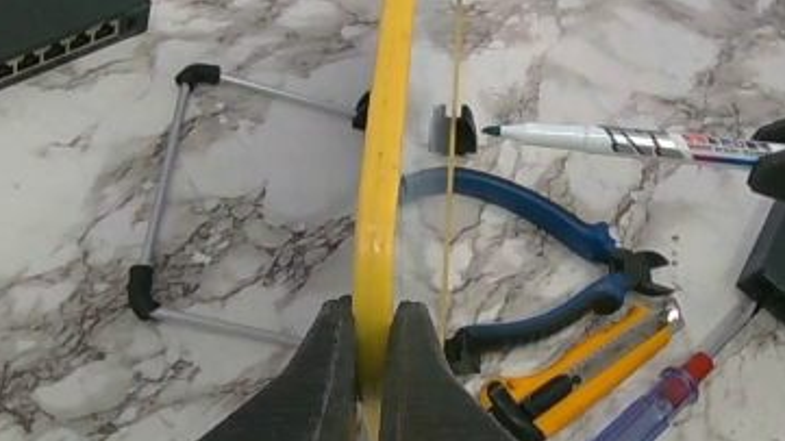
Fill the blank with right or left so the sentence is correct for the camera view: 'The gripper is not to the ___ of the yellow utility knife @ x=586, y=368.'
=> Right.
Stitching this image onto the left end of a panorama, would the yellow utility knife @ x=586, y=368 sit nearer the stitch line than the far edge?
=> Yes.
